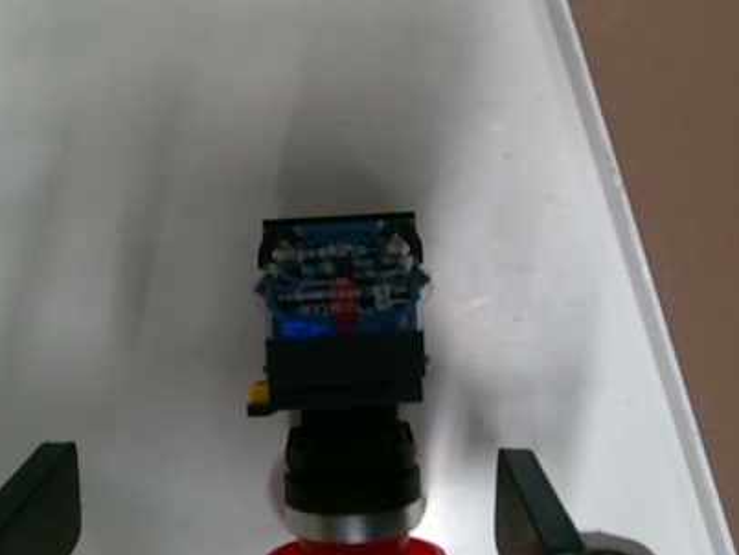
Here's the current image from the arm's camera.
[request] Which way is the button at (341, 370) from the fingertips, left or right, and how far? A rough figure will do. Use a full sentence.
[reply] Laterally, the button at (341, 370) lies away from the gripper tips by 0.01 m right.
